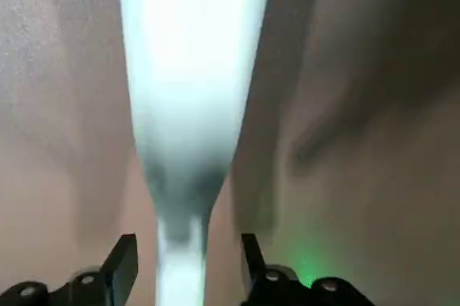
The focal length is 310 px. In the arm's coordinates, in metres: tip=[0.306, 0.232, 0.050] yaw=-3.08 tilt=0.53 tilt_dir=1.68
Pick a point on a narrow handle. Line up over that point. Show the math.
Narrow handle: at (180, 262)
Where the gripper would land: (190, 245)
Gap right in the picture ≈ -0.003 m
Gap up in the picture ≈ 0.010 m, after correcting for the viewing angle (in raw pixels, the point is below the landing spot)
Picture right, in the arm's axes = (cos(yaw), sin(yaw)) = (cos(-3.08), sin(-3.08)) = (-0.998, -0.062)
Picture up, in the arm's axes = (-sin(yaw), cos(yaw)) = (0.062, -0.998)
Move = gap right × picture right + gap up × picture up = -0.003 × (-0.998, -0.062) + 0.010 × (0.062, -0.998) = (0.004, -0.010) m
Target = tip + move = (0.306, 0.232) + (0.004, -0.010) = (0.310, 0.222) m
Length of the move = √(0.004² + (-0.010)²) = 0.011 m
Lined up before moving (within 0.02 m)? 0.011 < 0.02, so yes
